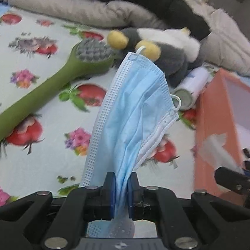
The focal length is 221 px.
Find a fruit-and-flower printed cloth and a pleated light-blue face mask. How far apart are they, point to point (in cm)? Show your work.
Fruit-and-flower printed cloth: pixel (51, 120), depth ≈ 36.3 cm
Pleated light-blue face mask: pixel (136, 106), depth ≈ 18.2 cm
Offset across the image ≈ 13.2 cm
Depth offset = 36.3 − 18.2 = 18.1 cm
Distance = √(offset across the image² + depth offset²) = √(13.2² + 18.1²) = 22.4 cm
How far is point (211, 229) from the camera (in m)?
0.068
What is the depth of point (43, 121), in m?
0.356
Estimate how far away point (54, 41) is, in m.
0.522
